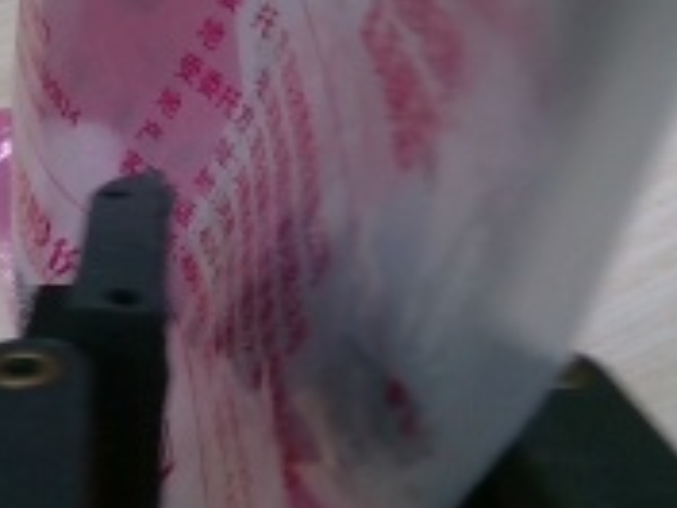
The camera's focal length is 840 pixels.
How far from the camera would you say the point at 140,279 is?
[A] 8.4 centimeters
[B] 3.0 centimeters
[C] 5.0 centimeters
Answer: A
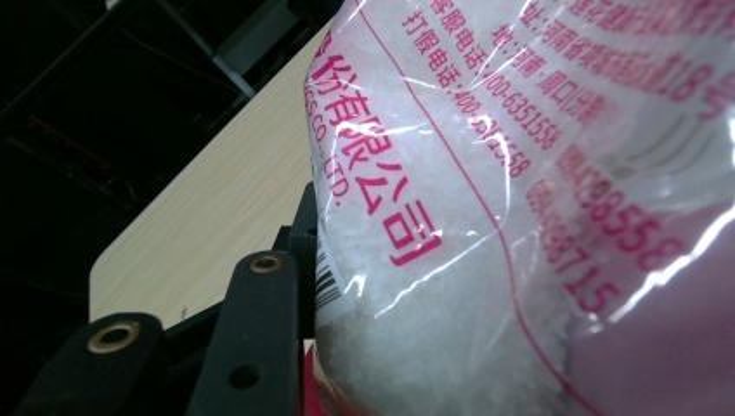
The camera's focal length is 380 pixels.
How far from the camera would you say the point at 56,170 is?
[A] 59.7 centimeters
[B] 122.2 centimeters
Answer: B
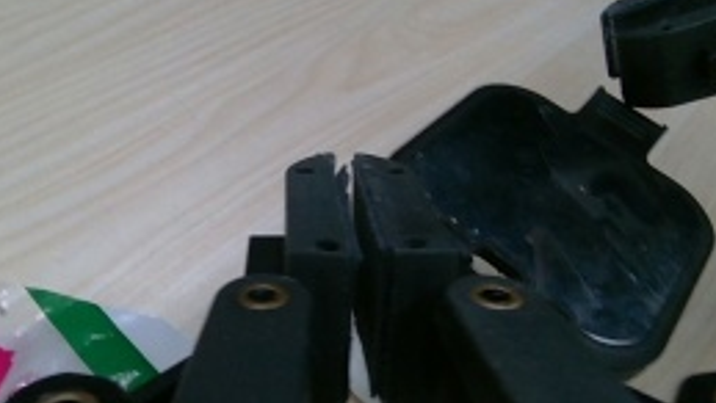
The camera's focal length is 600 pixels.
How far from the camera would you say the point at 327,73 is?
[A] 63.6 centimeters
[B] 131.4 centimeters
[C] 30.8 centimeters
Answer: C
